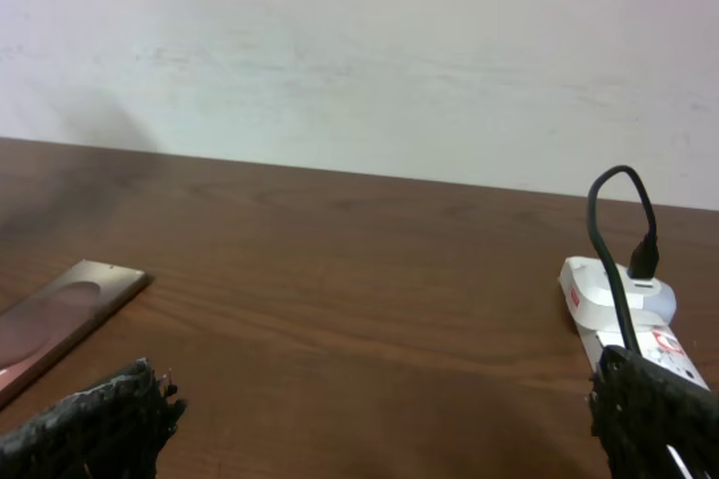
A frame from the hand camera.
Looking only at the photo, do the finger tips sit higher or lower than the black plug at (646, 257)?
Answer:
Lower.
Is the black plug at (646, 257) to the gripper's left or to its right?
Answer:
Right.
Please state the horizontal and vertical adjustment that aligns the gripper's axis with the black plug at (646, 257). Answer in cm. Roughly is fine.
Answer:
21 cm right / 8 cm down.
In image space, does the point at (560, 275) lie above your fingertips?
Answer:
Yes.
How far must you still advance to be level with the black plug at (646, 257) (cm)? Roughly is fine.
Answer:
22 cm.
